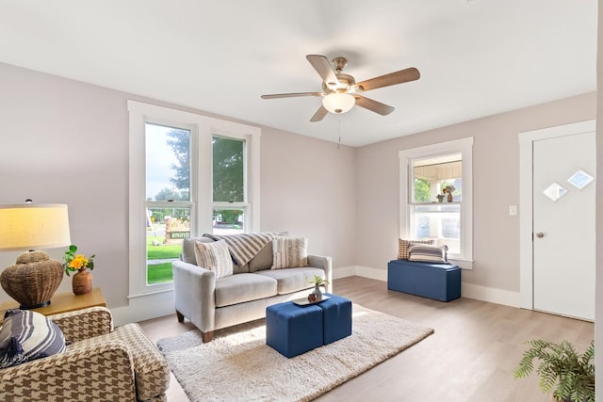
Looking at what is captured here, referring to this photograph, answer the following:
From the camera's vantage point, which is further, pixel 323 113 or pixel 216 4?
pixel 323 113

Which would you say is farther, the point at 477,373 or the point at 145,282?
the point at 145,282

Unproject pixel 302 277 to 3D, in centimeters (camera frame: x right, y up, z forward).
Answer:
(2, -87, 330)

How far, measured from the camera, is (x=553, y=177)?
3445 mm

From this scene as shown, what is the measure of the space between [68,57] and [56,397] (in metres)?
2.60

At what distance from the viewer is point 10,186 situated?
2.60m

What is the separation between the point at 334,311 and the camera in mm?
2633

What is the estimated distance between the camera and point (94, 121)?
301 cm

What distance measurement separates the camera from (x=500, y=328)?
3.00 meters

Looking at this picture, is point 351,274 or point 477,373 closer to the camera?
point 477,373

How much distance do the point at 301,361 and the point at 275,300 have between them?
85 centimetres

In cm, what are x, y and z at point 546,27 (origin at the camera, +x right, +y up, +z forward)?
(175, 123, 206)

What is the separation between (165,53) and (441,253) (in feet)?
13.5

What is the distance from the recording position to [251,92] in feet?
10.5

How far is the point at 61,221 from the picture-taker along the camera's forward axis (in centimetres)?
205

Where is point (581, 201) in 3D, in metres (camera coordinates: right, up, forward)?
(3.15, -0.01, 3.26)

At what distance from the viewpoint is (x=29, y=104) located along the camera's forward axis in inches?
106

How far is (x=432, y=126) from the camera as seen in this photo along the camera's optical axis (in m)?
4.41

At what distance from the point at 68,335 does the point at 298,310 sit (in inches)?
61.2

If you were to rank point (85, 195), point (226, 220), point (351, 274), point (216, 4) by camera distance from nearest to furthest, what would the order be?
point (216, 4)
point (85, 195)
point (226, 220)
point (351, 274)

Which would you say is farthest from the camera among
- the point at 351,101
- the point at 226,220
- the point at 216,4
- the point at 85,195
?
the point at 226,220

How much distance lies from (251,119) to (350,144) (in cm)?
218

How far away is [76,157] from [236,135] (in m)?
1.88
